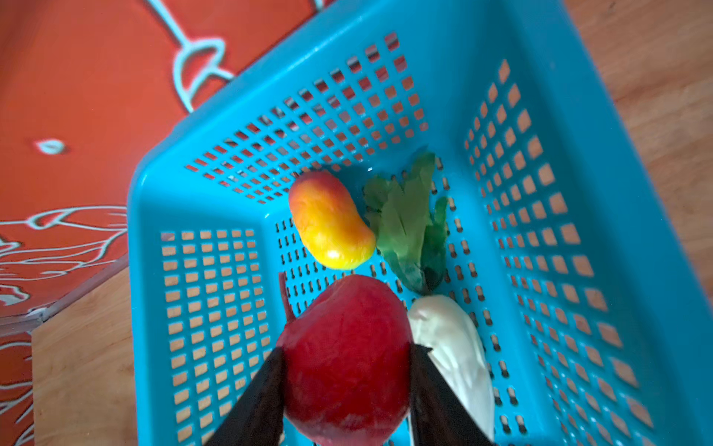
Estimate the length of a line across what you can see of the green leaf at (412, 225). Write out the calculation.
True span: about 5.2 cm
Opposite edges: (375, 236), (446, 217)
Apparent span = sqrt((446 - 375)^2 + (236 - 217)^2) = 73 px
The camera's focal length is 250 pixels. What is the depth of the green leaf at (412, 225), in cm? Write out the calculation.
Depth = focal length * true span / apparent span = 250 * 5.2 / 73 = 17.8 cm
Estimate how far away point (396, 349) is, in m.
0.087
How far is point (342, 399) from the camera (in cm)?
7.9
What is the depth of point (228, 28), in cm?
16.2
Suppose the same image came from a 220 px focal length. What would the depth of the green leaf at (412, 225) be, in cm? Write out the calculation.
Depth = focal length * true span / apparent span = 220 * 5.2 / 73 = 15.7 cm
